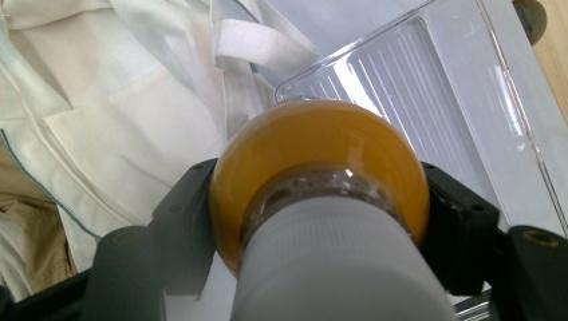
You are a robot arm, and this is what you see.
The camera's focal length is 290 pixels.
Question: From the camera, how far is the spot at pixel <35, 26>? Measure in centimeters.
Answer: 28.4

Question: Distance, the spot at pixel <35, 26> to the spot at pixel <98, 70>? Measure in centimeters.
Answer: 6.7

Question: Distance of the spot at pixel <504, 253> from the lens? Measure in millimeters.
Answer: 67

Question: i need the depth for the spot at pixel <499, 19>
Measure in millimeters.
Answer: 270

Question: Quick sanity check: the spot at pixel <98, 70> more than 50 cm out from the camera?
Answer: no

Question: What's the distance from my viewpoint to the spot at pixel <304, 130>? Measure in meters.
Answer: 0.077

